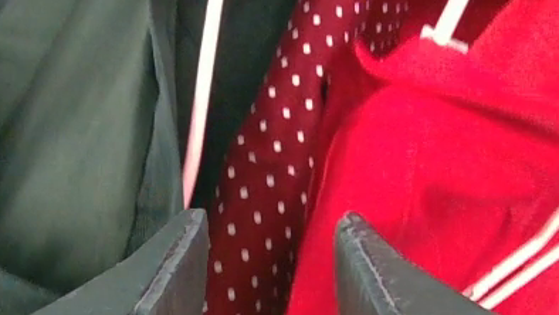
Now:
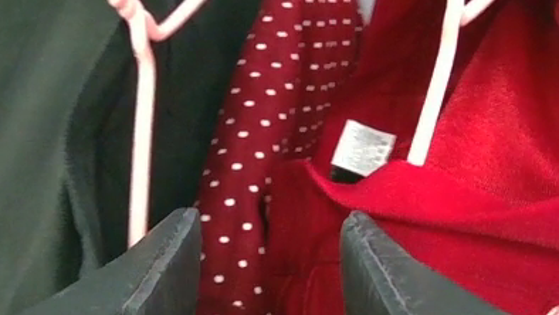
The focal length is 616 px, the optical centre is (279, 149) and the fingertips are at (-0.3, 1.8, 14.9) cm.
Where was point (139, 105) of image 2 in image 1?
out of view
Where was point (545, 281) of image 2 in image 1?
[544, 164]
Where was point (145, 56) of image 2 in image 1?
out of view
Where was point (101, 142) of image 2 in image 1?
[183, 3]
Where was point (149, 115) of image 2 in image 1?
out of view
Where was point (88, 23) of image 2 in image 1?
out of view
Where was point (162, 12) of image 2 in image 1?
out of view
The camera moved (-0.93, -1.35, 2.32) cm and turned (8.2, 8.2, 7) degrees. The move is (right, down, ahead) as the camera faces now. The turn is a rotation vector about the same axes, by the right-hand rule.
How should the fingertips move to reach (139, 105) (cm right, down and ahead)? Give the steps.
Same point in image 1: out of view, so can't triangulate
Depth: about 17.5 cm
Right of the camera = (x - centre x) * depth / focal length = (139 - 279) * 17.5 / 616 = -4.0 cm
Down from the camera = (y - centre y) * depth / focal length = (105 - 149) * 17.5 / 616 = -1.2 cm
Offset = (right, down, depth) - fingertips = (-4.0, -1.2, 17.5) - (-0.3, 1.8, 14.9) = (-3.7, -3.0, 2.6) cm
Between the fingers? no
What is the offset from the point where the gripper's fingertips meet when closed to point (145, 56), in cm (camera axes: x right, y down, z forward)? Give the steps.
Same point in image 1: out of view, so can't triangulate
Depth: about 17.5 cm
Right of the camera = (x - centre x) * depth / focal length = (145 - 279) * 17.5 / 616 = -3.8 cm
Down from the camera = (y - centre y) * depth / focal length = (56 - 149) * 17.5 / 616 = -2.6 cm
Offset = (right, down, depth) - fingertips = (-3.8, -2.6, 17.5) - (-0.3, 1.8, 14.9) = (-3.5, -4.4, 2.6) cm
Between the fingers? no
